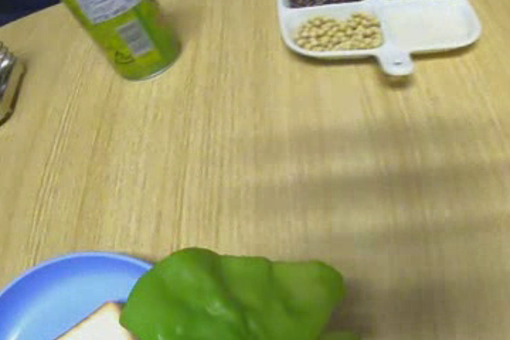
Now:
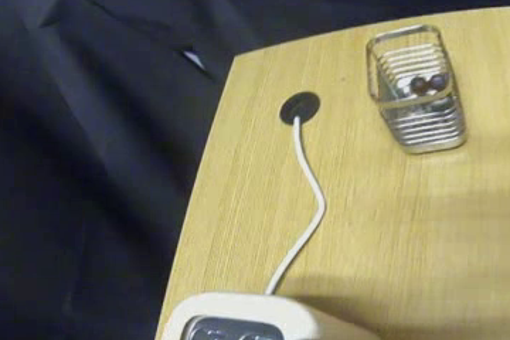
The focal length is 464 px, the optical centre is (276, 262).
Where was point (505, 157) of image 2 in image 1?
[33, 126]
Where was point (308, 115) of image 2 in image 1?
out of view
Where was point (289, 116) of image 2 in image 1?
out of view
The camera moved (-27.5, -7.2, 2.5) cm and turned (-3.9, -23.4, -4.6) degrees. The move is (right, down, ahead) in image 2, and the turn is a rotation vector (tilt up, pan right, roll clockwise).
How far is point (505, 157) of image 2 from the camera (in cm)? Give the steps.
Same point in image 1: (33, 126)
Lens distortion: too large to triangulate
Depth: about 40.6 cm
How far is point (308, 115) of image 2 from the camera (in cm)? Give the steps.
Same point in image 1: out of view, so can't triangulate
Depth: about 56.0 cm
